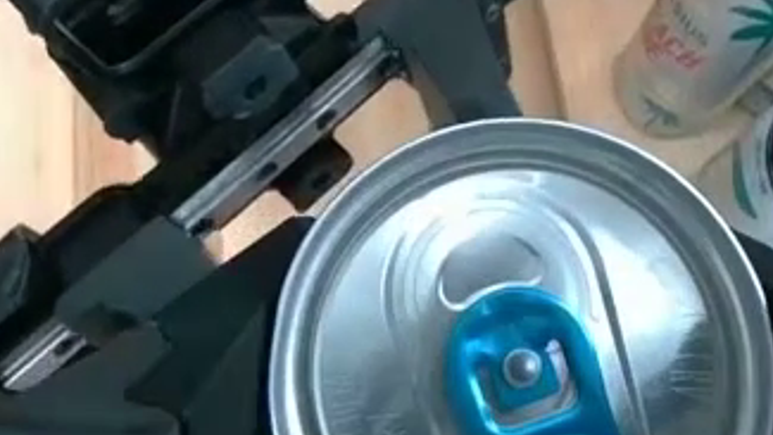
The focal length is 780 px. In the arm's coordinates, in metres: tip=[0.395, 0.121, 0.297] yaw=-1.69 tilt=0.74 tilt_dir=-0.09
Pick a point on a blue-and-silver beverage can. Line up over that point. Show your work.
Blue-and-silver beverage can: pixel (524, 374)
Going straight down, the gripper lands at: (513, 262)
Offset right in the image ≈ -0.002 m
Offset up in the image ≈ -0.017 m
Image right, in the arm's axes = (cos(yaw), sin(yaw)) = (cos(-1.69), sin(-1.69)) = (-0.119, -0.993)
Image up, in the arm's axes = (-sin(yaw), cos(yaw)) = (0.993, -0.119)
Move = offset right × image right + offset up × image up = -0.002 × (-0.119, -0.993) + (-0.017) × (0.993, -0.119) = (-0.017, 0.004) m
Target = tip + move = (0.395, 0.121) + (-0.017, 0.004) = (0.378, 0.125) m
Distance to move = √((-0.017)² + 0.004²) = 0.017 m
Lined up before the move (within 0.02 m)? 0.017 < 0.02, so yes
